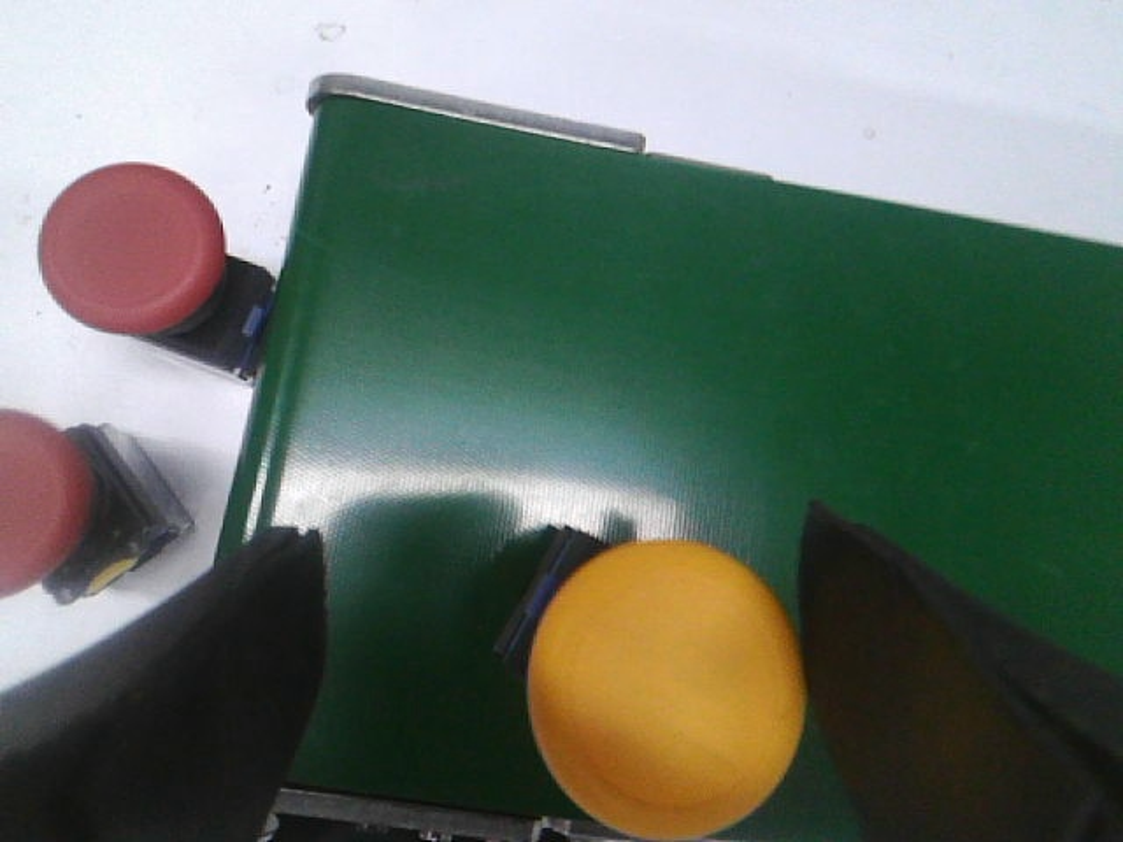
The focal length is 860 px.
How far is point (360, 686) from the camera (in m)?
0.18
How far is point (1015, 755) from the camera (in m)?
0.07
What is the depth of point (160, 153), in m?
0.27
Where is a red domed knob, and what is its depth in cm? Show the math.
Location: (130, 237)
Edge pixels: (132, 164), (132, 332)
Apparent span = 332 - 164 = 168 px
Real span: about 3.8 cm
Distance = focal length * real span / apparent span = 860 * 3.8 / 168 = 19.5 cm
